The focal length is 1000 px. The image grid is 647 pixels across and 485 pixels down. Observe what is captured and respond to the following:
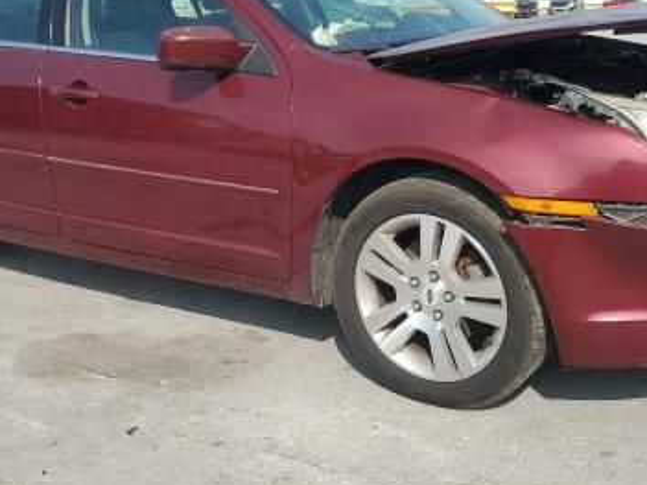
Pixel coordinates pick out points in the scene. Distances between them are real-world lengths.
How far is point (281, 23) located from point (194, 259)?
99 cm

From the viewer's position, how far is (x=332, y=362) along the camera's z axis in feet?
12.8

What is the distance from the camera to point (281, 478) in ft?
10.1

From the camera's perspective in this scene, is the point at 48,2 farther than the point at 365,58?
Yes

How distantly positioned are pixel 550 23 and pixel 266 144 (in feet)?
3.60

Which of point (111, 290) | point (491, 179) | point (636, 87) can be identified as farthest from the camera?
point (111, 290)

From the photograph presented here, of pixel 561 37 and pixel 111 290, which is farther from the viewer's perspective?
pixel 111 290

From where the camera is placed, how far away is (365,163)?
3.42 metres

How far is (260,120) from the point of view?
3.64 meters

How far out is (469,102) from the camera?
10.6 feet

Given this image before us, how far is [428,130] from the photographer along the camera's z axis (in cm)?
326

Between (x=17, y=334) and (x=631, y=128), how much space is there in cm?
271

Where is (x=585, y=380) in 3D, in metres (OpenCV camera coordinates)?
(0.95, 0.50, 3.64)

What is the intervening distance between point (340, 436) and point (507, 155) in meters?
1.06

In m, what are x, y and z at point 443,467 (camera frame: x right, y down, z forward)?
(0.37, 0.68, 3.08)

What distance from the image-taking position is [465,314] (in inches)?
131

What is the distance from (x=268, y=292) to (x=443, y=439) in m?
0.95

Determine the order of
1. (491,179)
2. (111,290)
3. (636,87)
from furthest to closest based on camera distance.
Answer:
(111,290) > (636,87) > (491,179)

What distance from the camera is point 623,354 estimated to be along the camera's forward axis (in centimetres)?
315

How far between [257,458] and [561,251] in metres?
1.15

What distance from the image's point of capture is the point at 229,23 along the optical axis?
382 centimetres

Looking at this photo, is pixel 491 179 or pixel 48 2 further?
pixel 48 2

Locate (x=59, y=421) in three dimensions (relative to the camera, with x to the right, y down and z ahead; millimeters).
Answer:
(-906, 613, 3511)
